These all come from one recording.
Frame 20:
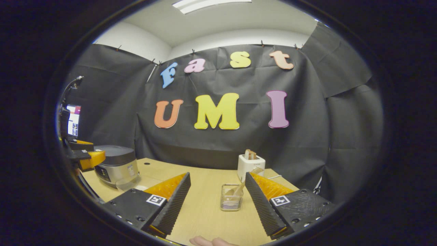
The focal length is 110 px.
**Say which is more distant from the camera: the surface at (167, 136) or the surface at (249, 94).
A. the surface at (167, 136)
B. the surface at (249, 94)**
A.

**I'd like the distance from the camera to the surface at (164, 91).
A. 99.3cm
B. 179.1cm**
A.

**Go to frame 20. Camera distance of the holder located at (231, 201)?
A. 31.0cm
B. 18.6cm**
A.

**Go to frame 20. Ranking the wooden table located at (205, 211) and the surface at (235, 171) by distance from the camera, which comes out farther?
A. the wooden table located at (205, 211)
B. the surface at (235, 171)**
B.

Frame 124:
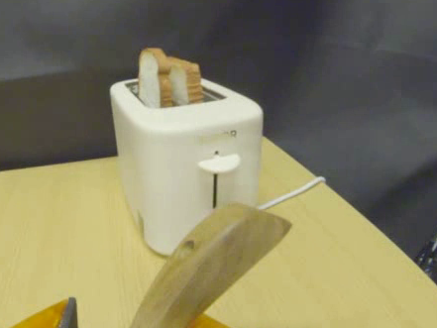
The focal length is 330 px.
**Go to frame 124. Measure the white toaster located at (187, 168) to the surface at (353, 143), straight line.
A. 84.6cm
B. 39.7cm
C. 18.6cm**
B.

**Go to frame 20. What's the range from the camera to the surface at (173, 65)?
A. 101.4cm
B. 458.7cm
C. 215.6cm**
A.

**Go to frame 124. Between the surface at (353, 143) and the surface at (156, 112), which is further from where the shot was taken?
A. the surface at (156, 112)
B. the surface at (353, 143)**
B.

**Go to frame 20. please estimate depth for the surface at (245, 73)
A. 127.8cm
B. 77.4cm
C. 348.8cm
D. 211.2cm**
B.

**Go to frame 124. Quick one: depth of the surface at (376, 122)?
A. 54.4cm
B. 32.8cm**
A.

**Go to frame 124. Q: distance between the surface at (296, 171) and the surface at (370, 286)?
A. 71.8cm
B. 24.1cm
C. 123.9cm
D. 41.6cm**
B.

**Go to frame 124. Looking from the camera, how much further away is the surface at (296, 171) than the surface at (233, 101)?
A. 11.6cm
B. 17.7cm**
B.

